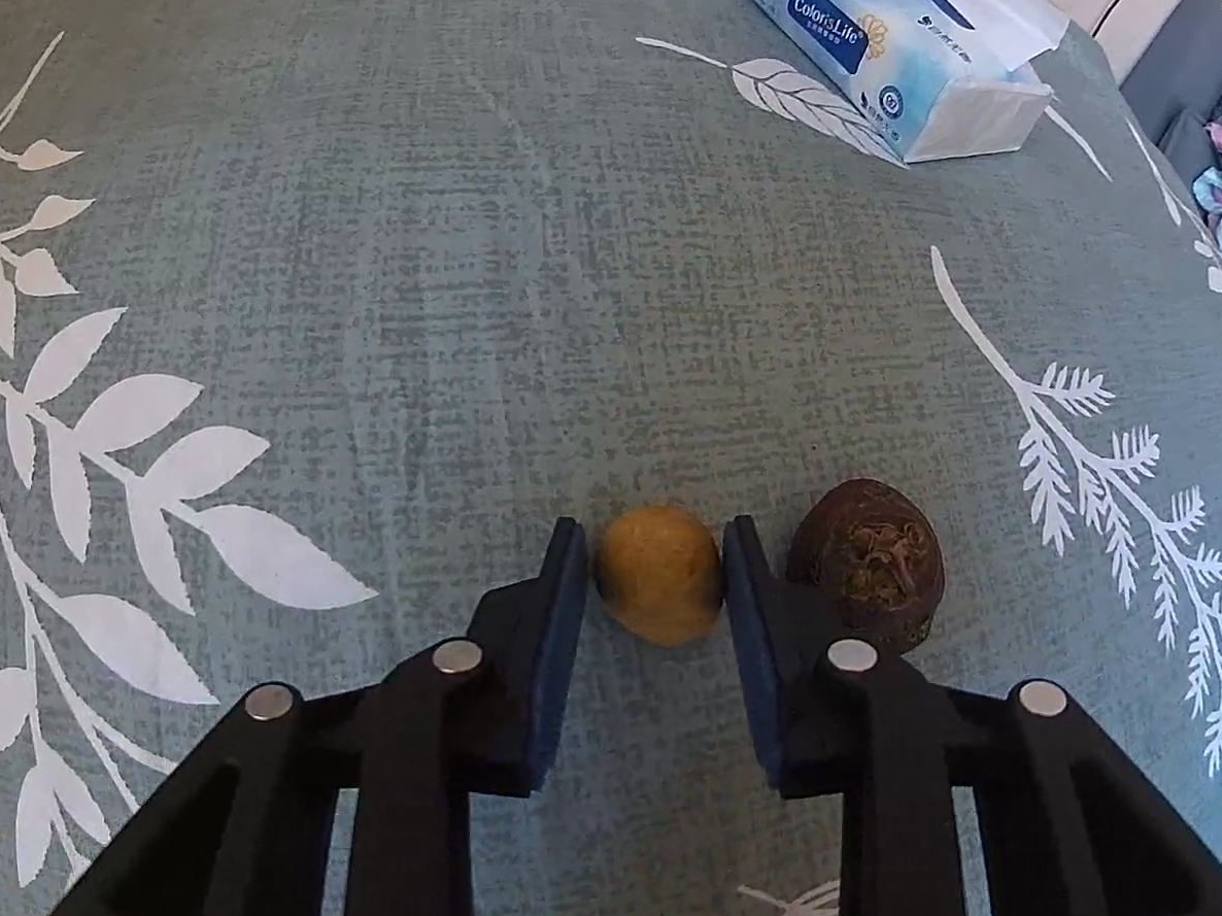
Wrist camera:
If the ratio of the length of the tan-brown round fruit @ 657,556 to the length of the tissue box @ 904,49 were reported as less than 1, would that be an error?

No

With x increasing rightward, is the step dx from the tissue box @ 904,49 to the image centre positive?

No

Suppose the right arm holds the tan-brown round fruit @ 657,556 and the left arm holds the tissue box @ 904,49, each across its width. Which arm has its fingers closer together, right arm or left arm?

Right arm

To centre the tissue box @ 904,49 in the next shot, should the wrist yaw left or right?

Right

